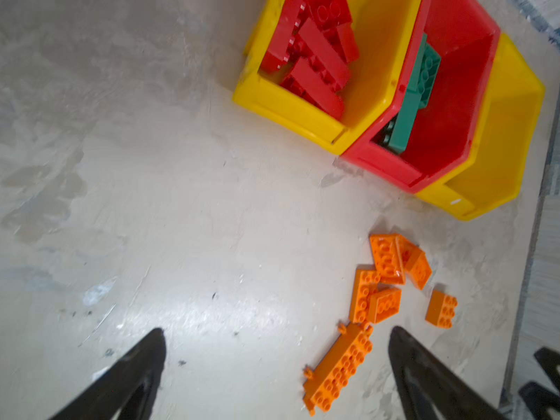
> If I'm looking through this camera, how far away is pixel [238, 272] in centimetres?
24
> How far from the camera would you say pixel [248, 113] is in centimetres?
23
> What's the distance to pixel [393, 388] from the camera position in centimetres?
37
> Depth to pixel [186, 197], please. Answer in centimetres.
22
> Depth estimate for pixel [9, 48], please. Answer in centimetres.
16
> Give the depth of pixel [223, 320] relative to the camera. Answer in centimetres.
24
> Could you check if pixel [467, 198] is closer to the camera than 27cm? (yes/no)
No
